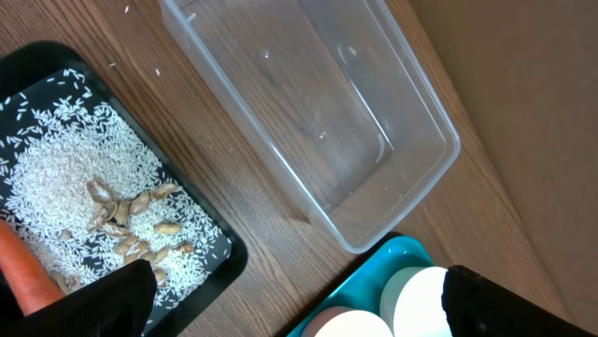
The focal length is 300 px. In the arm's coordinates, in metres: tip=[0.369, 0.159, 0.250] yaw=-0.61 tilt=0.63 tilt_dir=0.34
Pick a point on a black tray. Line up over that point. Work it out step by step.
Black tray: at (42, 57)
Spot straight below the gripper: (207, 209)
Gap right in the picture ≈ -0.143 m
Gap up in the picture ≈ 0.136 m
Picture right, in the arm's axes = (cos(yaw), sin(yaw)) = (cos(-0.61), sin(-0.61)) = (0.820, -0.573)
Picture up, in the arm's axes = (-sin(yaw), cos(yaw)) = (0.573, 0.820)
Move = gap right * picture right + gap up * picture up = -0.143 * (0.820, -0.573) + 0.136 * (0.573, 0.820) = (-0.039, 0.193) m
New position = tip + move = (0.369, 0.159) + (-0.039, 0.193) = (0.330, 0.352) m
Distance to move = sqrt((-0.039)^2 + 0.193^2) = 0.197 m
Lined up already (within 0.02 m)? 0.197 >= 0.02, so no
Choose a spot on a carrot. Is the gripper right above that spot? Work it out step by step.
Carrot: at (35, 291)
Spot straight below the gripper: (207, 209)
Gap right in the picture ≈ -0.140 m
Gap up in the picture ≈ -0.062 m
Picture right, in the arm's axes = (cos(yaw), sin(yaw)) = (cos(-0.61), sin(-0.61)) = (0.820, -0.573)
Picture up, in the arm's axes = (-sin(yaw), cos(yaw)) = (0.573, 0.820)
Move = gap right * picture right + gap up * picture up = -0.140 * (0.820, -0.573) + (-0.062) * (0.573, 0.820) = (-0.150, 0.029) m
New position = tip + move = (0.369, 0.159) + (-0.150, 0.029) = (0.219, 0.188) m
Distance to move = sqrt((-0.150)^2 + 0.029^2) = 0.153 m
Lined up (within 0.02 m)? 0.153 >= 0.02, so no
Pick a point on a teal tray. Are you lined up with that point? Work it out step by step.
Teal tray: at (402, 253)
Spot straight below the gripper: (207, 209)
Gap right in the picture ≈ 0.263 m
Gap up in the picture ≈ -0.067 m
Picture right, in the arm's axes = (cos(yaw), sin(yaw)) = (cos(-0.61), sin(-0.61)) = (0.820, -0.573)
Picture up, in the arm's axes = (-sin(yaw), cos(yaw)) = (0.573, 0.820)
Move = gap right * picture right + gap up * picture up = 0.263 * (0.820, -0.573) + (-0.067) * (0.573, 0.820) = (0.177, -0.206) m
New position = tip + move = (0.369, 0.159) + (0.177, -0.206) = (0.546, -0.047) m
Distance to move = sqrt(0.177^2 + (-0.206)^2) = 0.272 m
Lined up (within 0.02 m)? 0.272 >= 0.02, so no
